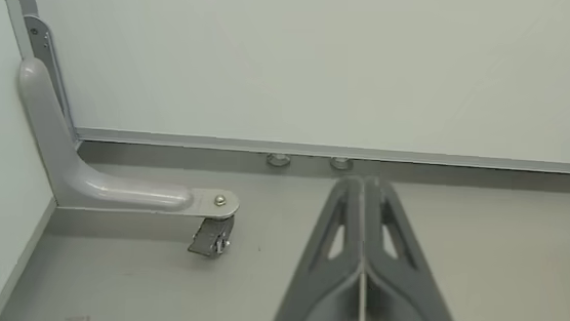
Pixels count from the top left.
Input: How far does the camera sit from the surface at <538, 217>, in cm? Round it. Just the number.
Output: 74
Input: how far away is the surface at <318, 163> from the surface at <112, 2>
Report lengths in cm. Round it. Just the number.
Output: 38
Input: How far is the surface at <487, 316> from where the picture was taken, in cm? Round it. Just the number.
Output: 60
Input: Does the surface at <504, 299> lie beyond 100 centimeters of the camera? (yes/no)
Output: No.
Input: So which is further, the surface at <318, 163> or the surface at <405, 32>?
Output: surface at <318, 163>
